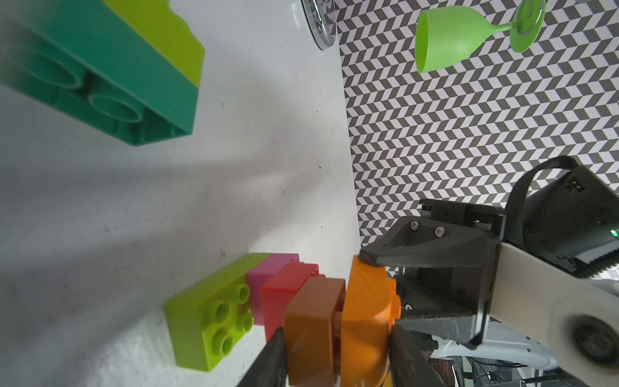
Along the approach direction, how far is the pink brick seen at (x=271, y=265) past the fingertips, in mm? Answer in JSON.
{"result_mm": 41}
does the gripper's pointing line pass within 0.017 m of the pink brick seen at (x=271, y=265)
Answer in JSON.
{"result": false}
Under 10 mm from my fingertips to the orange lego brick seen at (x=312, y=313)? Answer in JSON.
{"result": false}
